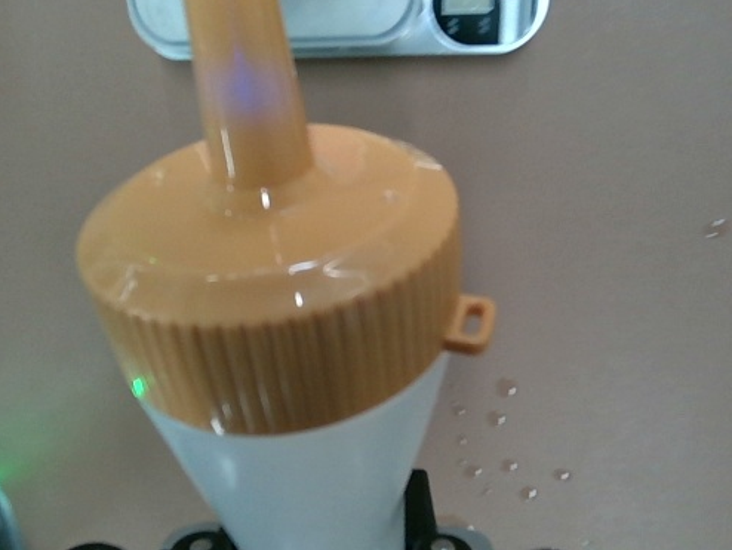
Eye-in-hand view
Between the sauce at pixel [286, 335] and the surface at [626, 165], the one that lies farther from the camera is the surface at [626, 165].
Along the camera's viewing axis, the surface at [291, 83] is 73 millimeters out.
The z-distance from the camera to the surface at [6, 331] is 438 millimeters.
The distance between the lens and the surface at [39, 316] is 424 millimeters.
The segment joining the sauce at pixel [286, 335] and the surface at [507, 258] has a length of 271 millimeters.
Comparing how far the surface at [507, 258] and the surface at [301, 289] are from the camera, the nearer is the surface at [301, 289].
